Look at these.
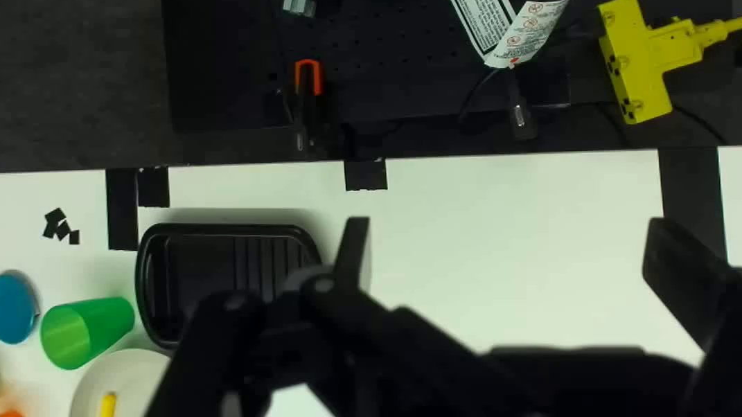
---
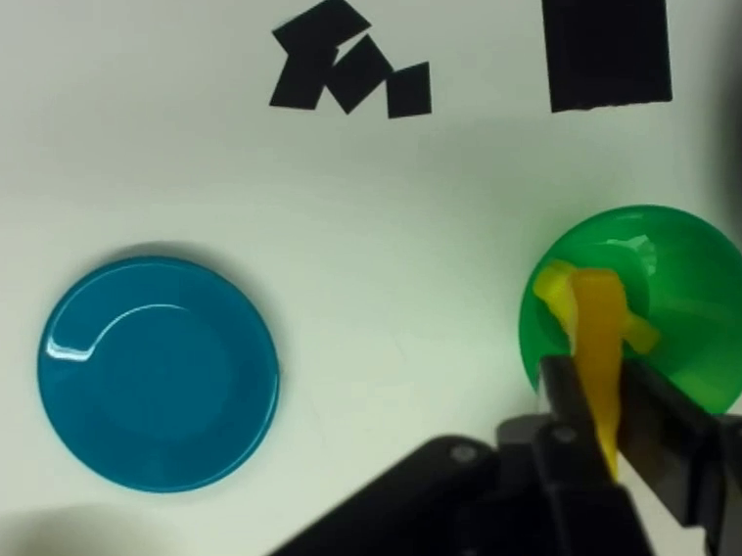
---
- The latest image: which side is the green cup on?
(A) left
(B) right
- B
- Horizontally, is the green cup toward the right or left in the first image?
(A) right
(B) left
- B
